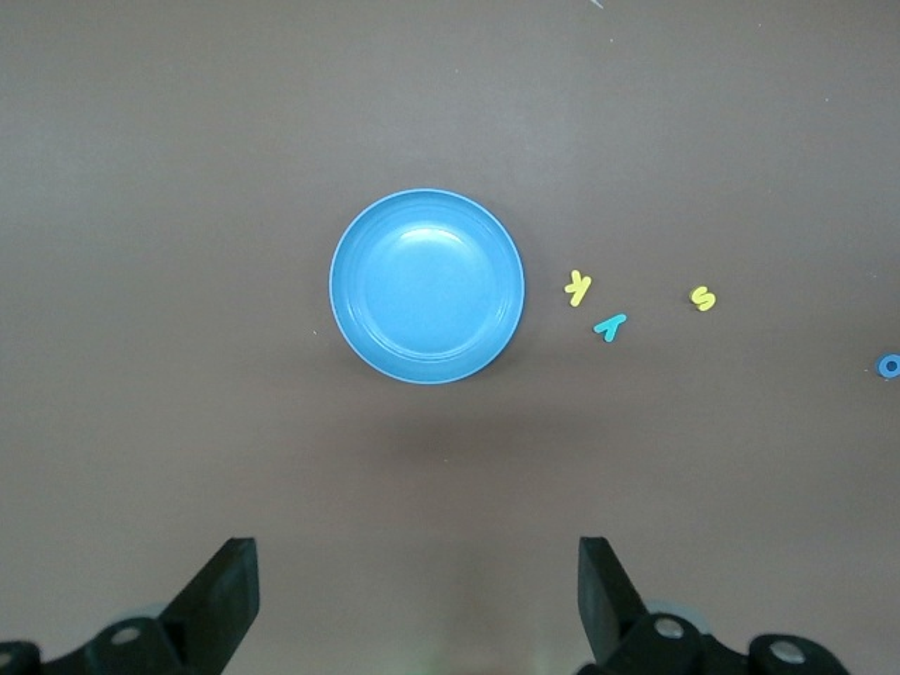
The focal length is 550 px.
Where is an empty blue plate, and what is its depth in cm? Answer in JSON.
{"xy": [425, 284], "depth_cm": 56.9}
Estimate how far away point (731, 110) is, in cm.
52.5
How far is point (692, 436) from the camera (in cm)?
59.4
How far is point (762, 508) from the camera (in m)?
0.606
